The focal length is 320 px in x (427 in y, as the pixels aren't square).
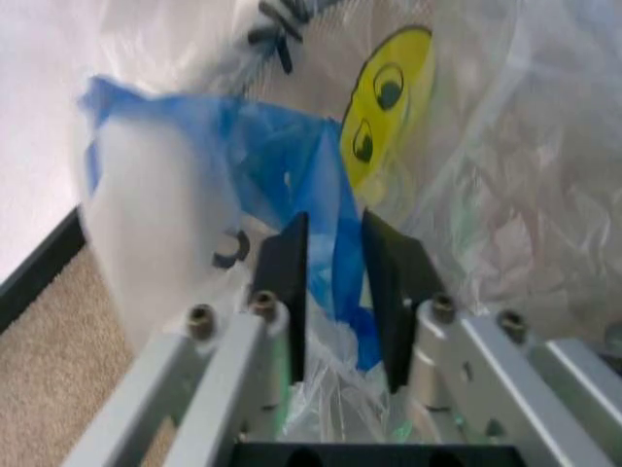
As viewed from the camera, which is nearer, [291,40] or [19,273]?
[291,40]

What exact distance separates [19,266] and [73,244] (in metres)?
0.064

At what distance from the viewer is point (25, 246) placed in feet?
1.421

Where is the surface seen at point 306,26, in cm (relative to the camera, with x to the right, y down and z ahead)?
(-0.3, -9.5, 19.3)

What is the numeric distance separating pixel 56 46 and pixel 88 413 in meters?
0.344

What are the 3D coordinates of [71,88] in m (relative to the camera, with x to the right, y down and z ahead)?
(-0.280, -0.128, 0.365)

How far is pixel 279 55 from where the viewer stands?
19.3cm

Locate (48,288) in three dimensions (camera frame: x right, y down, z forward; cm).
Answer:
(-40.6, 6.2, 48.1)

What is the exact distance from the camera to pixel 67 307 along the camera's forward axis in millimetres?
468

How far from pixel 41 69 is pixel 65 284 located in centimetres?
24.9

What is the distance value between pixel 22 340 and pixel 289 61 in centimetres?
53.5

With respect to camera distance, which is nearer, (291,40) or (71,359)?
(291,40)

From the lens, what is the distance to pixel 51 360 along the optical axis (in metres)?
0.450

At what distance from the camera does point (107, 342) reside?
1.454 ft

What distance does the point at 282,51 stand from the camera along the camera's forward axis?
19.2 cm

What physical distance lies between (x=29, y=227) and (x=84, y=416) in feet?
0.672

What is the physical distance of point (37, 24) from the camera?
320mm

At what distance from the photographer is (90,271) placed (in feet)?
1.566

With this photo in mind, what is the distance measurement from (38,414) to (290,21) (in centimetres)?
52.1

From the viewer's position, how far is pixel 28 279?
0.459 metres
